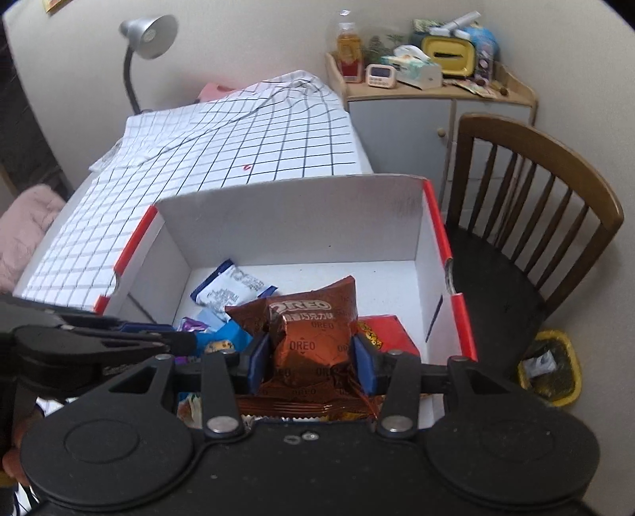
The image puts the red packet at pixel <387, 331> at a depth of 205mm.
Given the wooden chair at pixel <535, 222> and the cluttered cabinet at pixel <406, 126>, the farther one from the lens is the cluttered cabinet.
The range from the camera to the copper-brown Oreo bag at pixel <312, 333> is 126mm.
